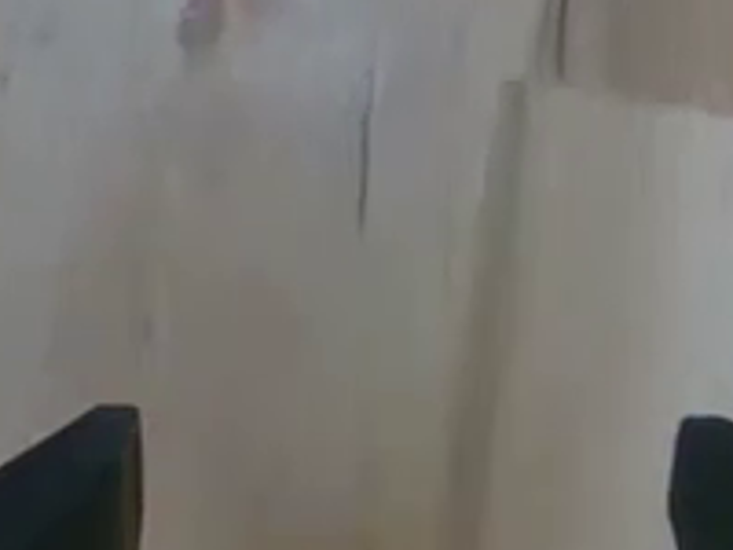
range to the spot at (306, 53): 6.4in
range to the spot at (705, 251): 6.7in
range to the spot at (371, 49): 6.5in
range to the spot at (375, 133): 6.4in
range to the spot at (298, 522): 6.3in
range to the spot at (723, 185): 6.7in
